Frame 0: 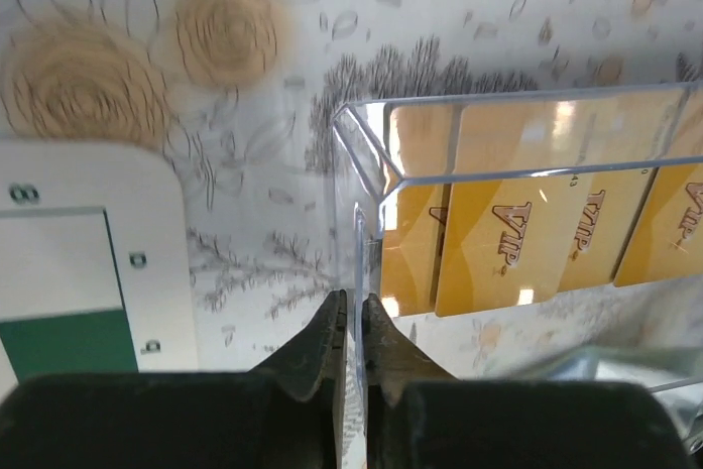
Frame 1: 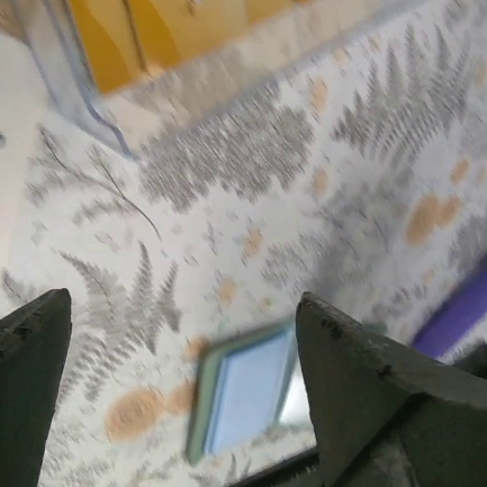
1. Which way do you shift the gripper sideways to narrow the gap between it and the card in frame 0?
right
